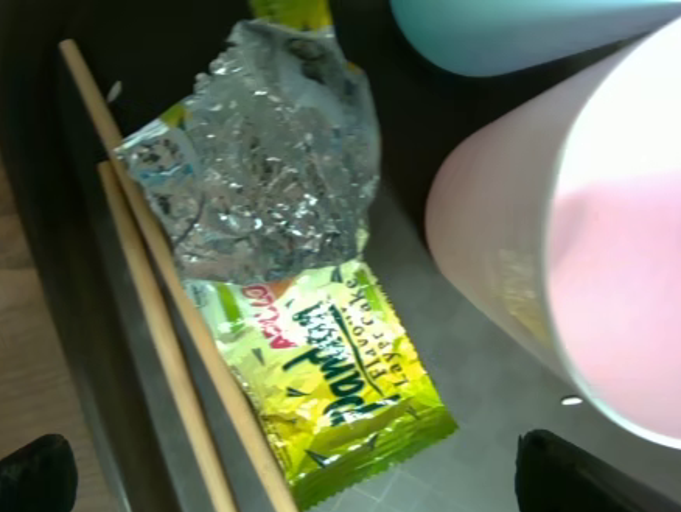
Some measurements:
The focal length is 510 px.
1. From the camera's view, to catch the pink cup at pixel <677, 326> before it topples sideways into the light blue cup at pixel <484, 38>, put the support on its right or left side?
left
2. From the camera's view, which side of the pink cup at pixel <677, 326> faces away from the light blue cup at pixel <484, 38>, right or left, so a sideways reach there won't hit the light blue cup at pixel <484, 38>?
right
